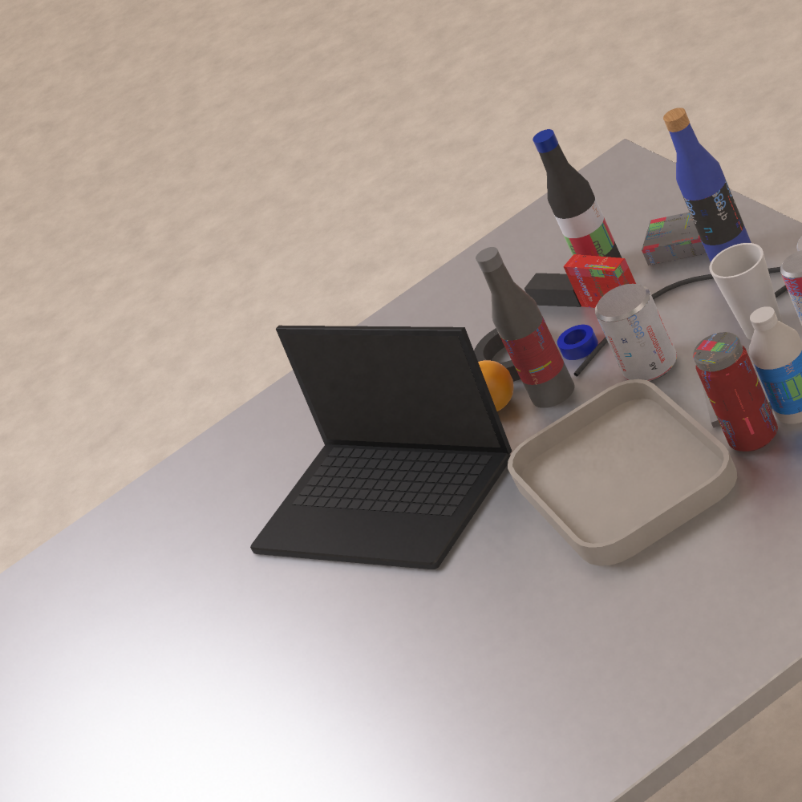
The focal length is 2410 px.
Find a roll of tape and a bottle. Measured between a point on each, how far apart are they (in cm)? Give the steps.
Roll of tape: pixel (575, 337), depth ≈ 320.8 cm
Bottle: pixel (704, 188), depth ≈ 312.9 cm
Difference across the image ≈ 25.0 cm
Depth difference = 320.8 − 312.9 = 7.9 cm
Straight-line distance = √(difference across the image² + depth difference²) = √(25.0² + 7.9²) = 26.2 cm
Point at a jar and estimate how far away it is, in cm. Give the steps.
Position in the image: (735, 391)
Edges: (710, 335), (759, 448)
Size in the image = √((759 − 710)² + (448 − 335)²) = 123 px
True size ≈ 15.1 cm
Depth = focal length × true size / size in the image = 2410 × 15.1 / 123 = 295.9 cm
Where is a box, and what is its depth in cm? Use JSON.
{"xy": [596, 277], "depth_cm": 320.8}
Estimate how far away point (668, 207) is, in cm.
338.0
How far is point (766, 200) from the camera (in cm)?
464.7
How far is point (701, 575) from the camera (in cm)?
274.1
